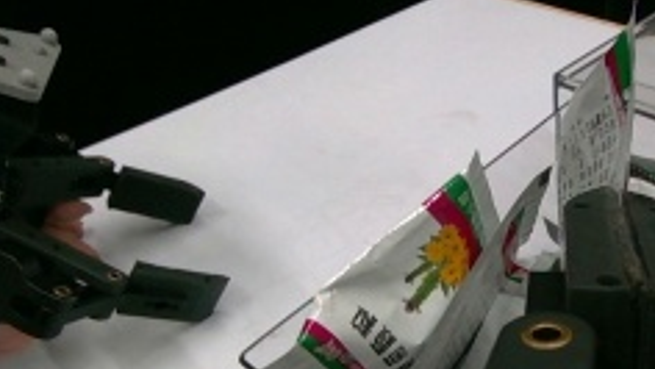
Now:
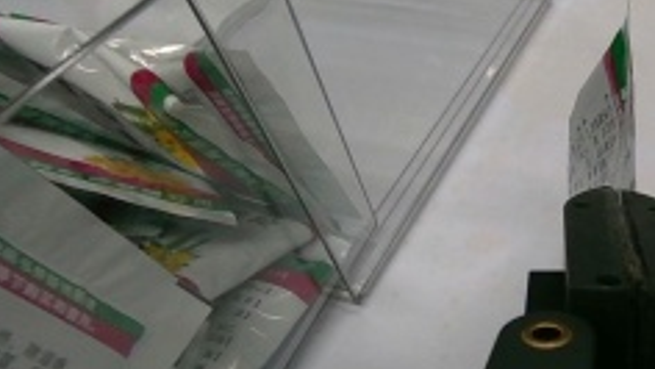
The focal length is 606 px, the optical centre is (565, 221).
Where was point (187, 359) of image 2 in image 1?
out of view
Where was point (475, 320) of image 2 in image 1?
out of view
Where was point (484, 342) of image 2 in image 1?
out of view
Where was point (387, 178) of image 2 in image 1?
out of view
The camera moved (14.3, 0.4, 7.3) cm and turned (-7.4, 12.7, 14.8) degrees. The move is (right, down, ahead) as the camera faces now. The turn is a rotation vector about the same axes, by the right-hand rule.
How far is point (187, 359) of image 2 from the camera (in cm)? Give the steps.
In image 1: out of view, so can't triangulate
Depth ≈ 13.5 cm
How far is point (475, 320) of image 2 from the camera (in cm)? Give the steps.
In image 1: out of view, so can't triangulate
Depth ≈ 18.0 cm
